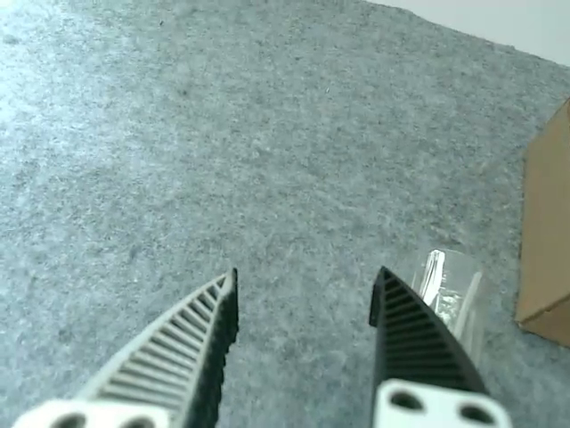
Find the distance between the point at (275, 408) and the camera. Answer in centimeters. 17.9 cm
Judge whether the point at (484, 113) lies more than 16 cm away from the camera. yes
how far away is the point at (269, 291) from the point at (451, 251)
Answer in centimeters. 10.3 cm
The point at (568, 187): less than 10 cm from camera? no
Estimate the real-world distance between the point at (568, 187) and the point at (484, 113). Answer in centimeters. 9.8 cm
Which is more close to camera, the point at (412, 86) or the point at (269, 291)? the point at (269, 291)
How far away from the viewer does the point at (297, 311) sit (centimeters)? 20.2 cm
